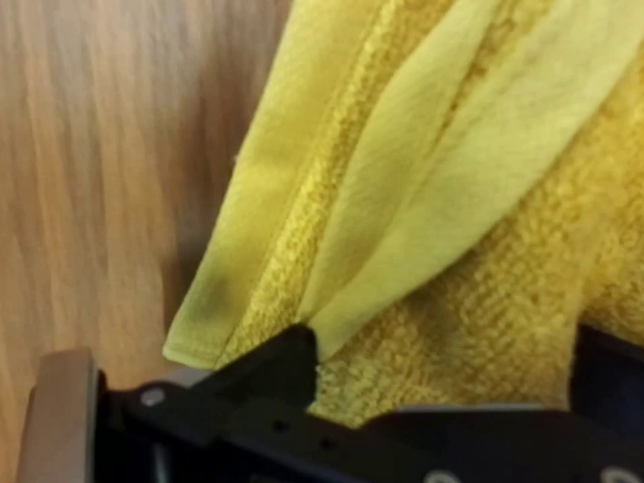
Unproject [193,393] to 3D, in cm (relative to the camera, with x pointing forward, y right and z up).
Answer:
(10.0, -2.6, -3.1)

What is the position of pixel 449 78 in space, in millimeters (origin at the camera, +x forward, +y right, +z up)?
(119, 31, 39)

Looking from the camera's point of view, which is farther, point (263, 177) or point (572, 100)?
point (263, 177)

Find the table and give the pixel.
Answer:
(33,168)

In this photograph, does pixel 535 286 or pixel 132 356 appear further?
pixel 132 356

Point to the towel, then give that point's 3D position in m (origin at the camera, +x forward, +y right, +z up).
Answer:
(457, 194), at (0.120, 0.033, 0.011)

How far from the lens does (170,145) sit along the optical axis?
144mm

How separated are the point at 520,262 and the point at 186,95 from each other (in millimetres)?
101

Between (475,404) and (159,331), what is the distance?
0.098 m

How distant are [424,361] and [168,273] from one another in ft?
0.267

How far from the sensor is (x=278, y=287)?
139 millimetres

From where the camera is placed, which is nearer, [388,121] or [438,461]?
[438,461]

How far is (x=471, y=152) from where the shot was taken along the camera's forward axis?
11.9cm

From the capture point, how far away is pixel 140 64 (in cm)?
13.9

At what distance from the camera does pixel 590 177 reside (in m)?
0.117

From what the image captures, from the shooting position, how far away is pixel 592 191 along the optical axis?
0.117 metres

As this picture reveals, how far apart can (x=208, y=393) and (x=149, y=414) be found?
1.5 centimetres

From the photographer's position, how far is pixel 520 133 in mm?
116

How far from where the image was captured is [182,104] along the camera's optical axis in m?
0.141
